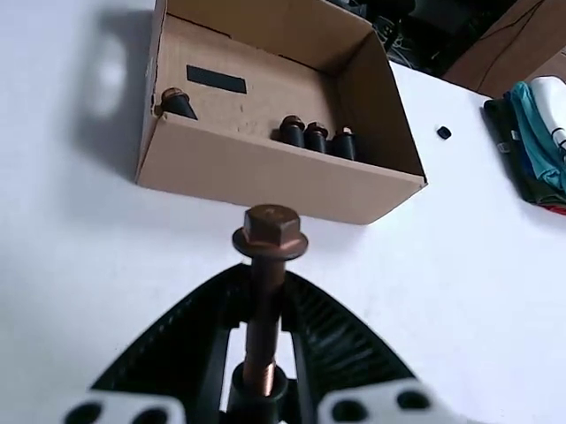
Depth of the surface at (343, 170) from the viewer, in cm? 25
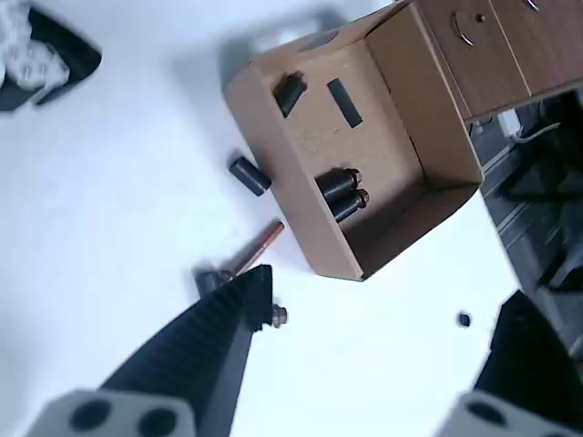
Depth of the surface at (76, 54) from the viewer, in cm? 26
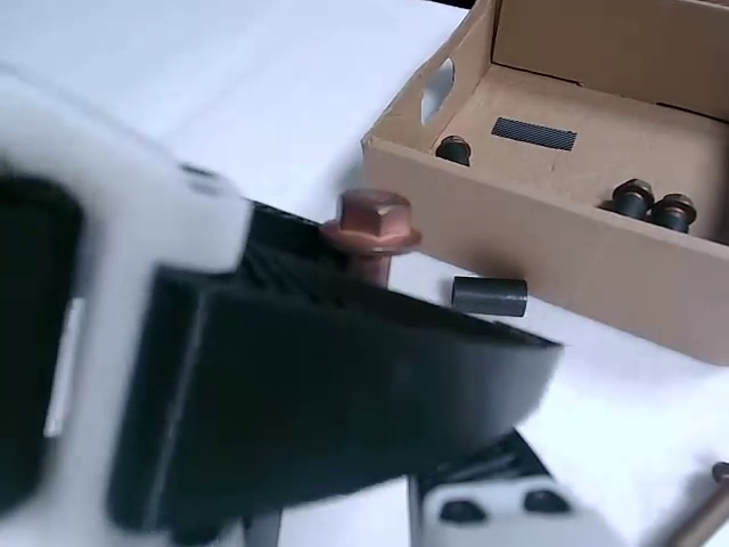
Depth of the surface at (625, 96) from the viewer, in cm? 34
